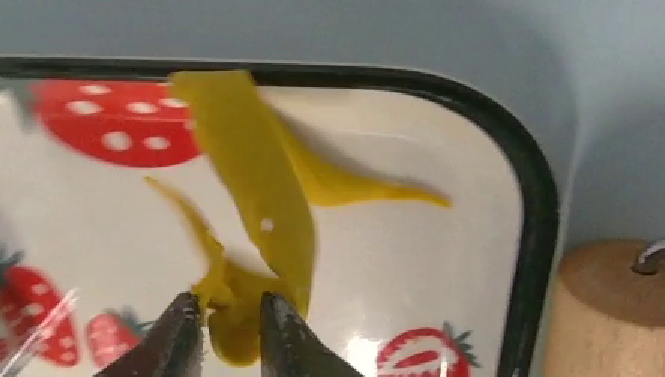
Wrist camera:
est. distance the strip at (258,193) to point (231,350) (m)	0.036
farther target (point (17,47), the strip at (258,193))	point (17,47)
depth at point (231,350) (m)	0.143
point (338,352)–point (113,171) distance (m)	0.102
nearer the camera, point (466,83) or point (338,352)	point (466,83)
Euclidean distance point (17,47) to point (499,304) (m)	0.175
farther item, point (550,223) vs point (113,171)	point (113,171)
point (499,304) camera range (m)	0.203
